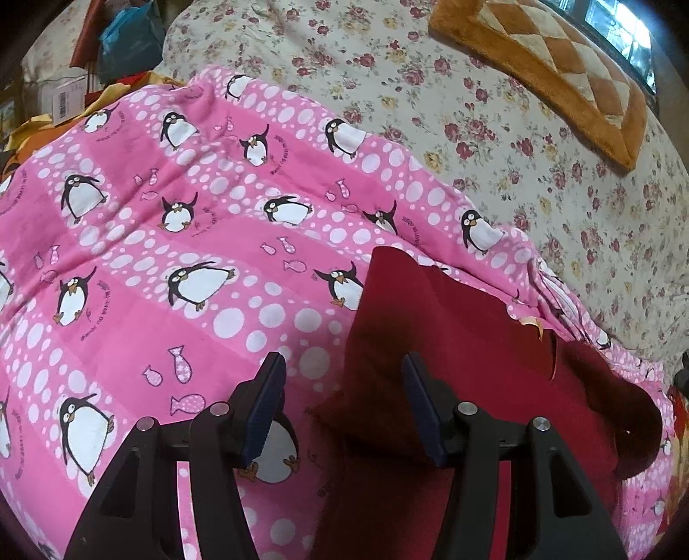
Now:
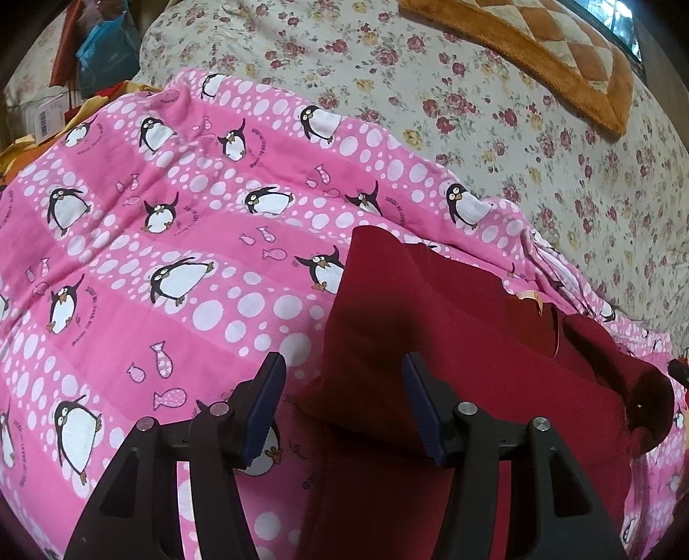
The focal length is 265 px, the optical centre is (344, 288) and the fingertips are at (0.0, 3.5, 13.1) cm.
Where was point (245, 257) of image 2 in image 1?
[265, 266]
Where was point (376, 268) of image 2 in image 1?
[394, 287]
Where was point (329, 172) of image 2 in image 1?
[349, 187]
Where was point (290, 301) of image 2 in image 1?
[310, 315]
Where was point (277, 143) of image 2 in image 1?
[299, 152]
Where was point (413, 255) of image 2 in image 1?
[429, 278]
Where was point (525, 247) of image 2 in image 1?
[531, 275]
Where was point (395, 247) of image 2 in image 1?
[414, 269]
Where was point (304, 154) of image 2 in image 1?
[326, 166]
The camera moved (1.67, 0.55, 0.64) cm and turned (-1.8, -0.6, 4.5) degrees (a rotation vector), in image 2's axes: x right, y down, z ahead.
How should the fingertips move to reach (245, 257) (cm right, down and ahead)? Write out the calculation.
Same point in image 1: (265, 266)
Lens distortion: too large to triangulate
Estimated depth: about 19.8 cm
Right of the camera: about -7.8 cm
Down from the camera: about -2.5 cm
From the fingertips = (right, down, depth) - fingertips = (-7.8, -2.5, 19.8) - (0.0, 3.5, 13.1) = (-7.8, -6.0, 6.7) cm
Between the fingers? no
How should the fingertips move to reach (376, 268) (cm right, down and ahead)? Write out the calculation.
Same point in image 1: (394, 287)
Lens distortion: too large to triangulate
Estimated depth: about 18.9 cm
Right of the camera = (x - centre x) * depth / focal length = (376 - 344) * 18.9 / 265 = 2.3 cm
Down from the camera = (y - centre y) * depth / focal length = (268 - 288) * 18.9 / 265 = -1.4 cm
From the fingertips = (right, down, depth) - fingertips = (2.3, -1.4, 18.9) - (0.0, 3.5, 13.1) = (2.3, -4.9, 5.8) cm
Between the fingers? no
